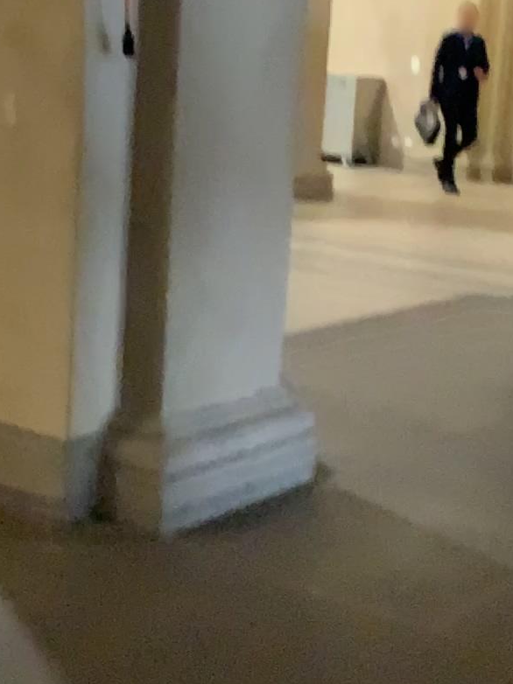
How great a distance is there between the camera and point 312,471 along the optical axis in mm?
4191

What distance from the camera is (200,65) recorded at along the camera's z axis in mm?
3633

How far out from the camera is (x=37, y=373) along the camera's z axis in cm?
364

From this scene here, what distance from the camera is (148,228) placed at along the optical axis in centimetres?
361

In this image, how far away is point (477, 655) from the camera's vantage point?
2.99 meters

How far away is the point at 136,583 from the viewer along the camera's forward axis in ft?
10.8

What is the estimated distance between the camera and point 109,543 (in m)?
3.55

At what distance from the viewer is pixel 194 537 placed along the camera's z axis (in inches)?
144
